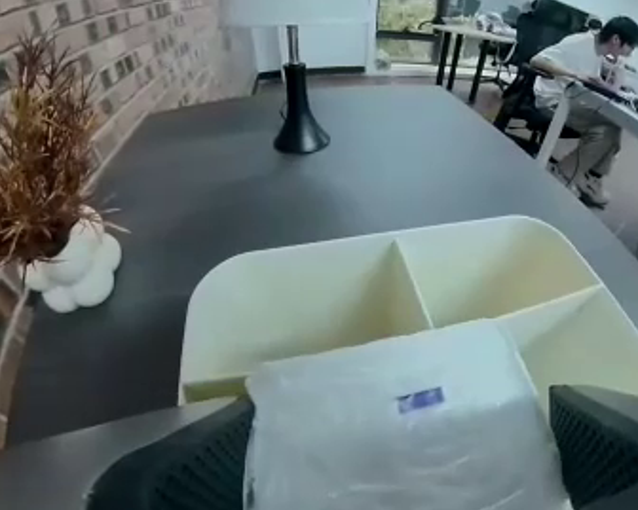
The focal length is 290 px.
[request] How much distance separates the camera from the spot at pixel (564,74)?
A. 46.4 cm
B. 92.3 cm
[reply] B
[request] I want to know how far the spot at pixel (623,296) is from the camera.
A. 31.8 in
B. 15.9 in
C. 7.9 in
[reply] C
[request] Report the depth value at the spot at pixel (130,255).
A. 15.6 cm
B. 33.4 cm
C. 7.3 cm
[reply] B
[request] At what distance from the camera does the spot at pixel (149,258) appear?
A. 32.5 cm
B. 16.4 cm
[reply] A
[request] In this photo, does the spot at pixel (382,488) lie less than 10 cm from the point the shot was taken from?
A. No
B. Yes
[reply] B
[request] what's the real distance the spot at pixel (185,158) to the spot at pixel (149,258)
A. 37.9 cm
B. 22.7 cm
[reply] B
